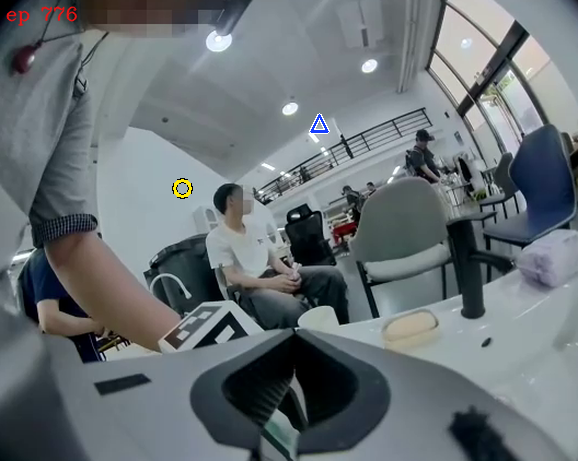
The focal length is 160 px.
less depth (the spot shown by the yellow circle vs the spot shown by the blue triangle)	the spot shown by the yellow circle
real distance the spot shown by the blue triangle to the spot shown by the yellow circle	5.3 m
